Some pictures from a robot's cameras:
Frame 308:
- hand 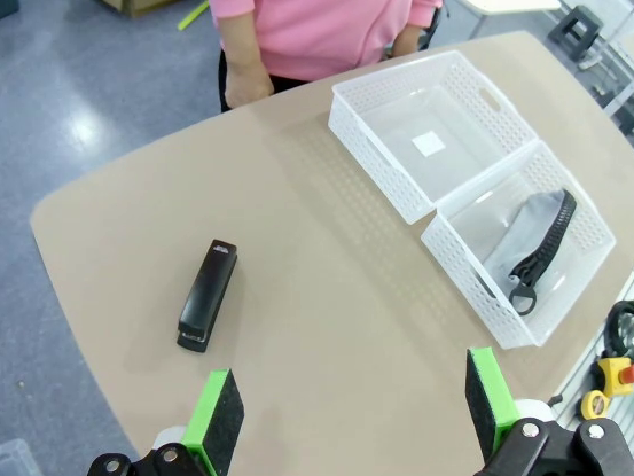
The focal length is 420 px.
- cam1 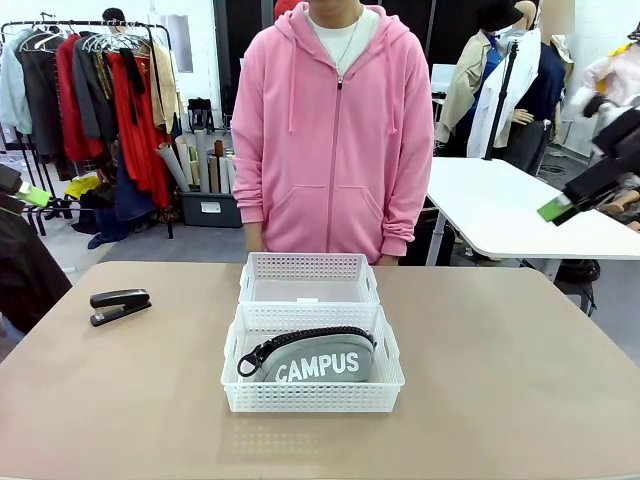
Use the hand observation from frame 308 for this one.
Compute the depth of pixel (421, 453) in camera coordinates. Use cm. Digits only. 42.6
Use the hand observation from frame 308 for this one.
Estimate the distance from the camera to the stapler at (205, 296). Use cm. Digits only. 40.0
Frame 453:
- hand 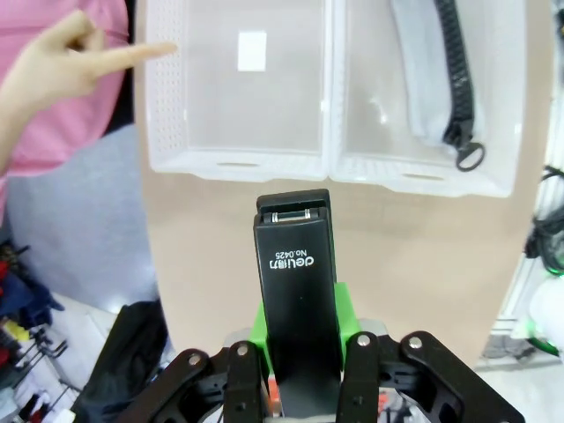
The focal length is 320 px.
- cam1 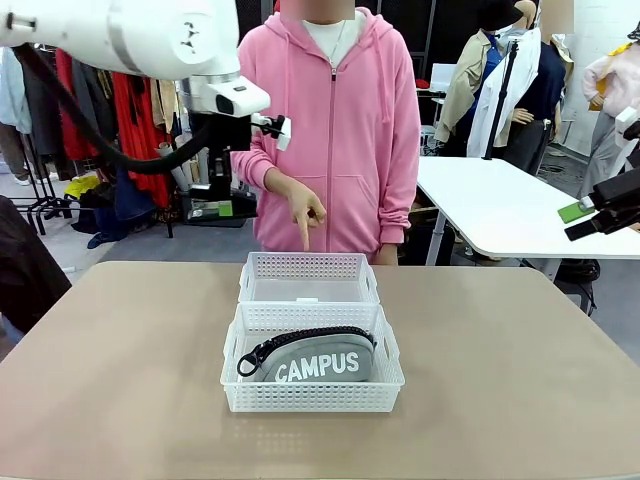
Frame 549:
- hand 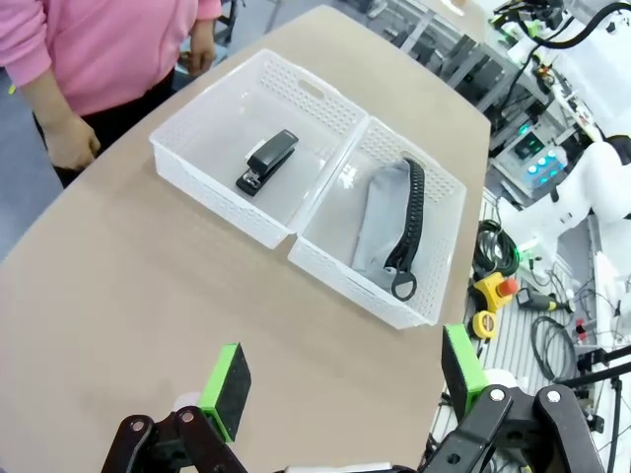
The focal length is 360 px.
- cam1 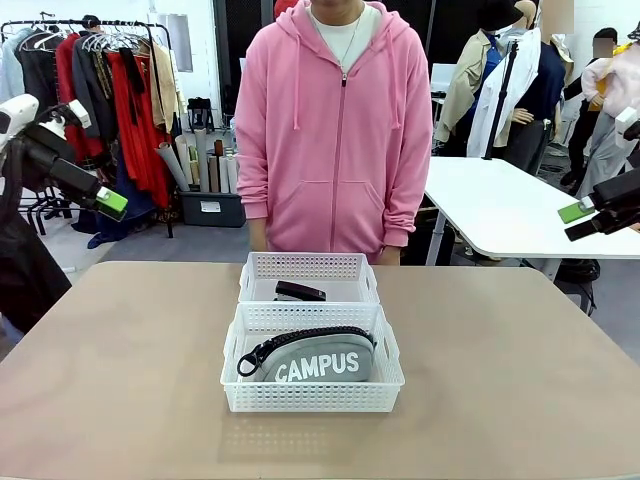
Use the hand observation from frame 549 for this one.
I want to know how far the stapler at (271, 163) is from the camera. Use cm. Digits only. 48.2
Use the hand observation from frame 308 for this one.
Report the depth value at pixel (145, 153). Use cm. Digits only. 51.2
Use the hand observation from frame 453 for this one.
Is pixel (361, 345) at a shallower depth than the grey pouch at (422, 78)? Yes.
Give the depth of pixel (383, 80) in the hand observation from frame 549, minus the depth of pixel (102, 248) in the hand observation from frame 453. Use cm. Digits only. -97.5
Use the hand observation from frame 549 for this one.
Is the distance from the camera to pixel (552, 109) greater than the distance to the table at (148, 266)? Yes.
